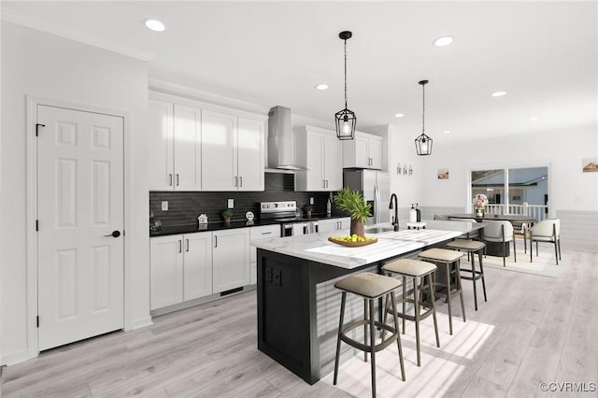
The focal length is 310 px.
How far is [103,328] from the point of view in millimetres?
2842

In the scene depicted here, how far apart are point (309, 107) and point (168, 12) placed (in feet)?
9.66

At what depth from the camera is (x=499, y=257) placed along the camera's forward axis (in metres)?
6.07

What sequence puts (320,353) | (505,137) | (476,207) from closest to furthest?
(320,353) < (476,207) < (505,137)

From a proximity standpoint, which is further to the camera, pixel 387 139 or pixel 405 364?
pixel 387 139

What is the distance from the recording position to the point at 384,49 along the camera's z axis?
2998 mm

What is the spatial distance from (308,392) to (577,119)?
23.2ft

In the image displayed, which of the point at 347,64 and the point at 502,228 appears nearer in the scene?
the point at 347,64

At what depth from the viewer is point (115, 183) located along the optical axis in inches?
114

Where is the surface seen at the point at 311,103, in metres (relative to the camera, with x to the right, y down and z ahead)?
(0.20, -1.50, 4.80)

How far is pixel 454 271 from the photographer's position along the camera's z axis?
3676 millimetres

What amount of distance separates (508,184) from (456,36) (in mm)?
6355

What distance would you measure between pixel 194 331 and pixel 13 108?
2408 millimetres

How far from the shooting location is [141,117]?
3094 mm

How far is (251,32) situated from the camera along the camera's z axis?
265 cm

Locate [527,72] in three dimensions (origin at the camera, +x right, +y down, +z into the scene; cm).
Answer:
(266, -147, 357)

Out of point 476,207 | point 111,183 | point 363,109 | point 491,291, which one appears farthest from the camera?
point 476,207

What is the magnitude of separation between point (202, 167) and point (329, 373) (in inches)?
109

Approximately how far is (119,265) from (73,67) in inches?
71.7

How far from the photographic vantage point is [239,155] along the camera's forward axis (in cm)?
430

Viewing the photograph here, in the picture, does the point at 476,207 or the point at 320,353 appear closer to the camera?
the point at 320,353

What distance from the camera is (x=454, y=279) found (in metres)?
3.85

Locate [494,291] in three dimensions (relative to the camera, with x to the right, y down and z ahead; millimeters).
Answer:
(2586, 1228, 4055)
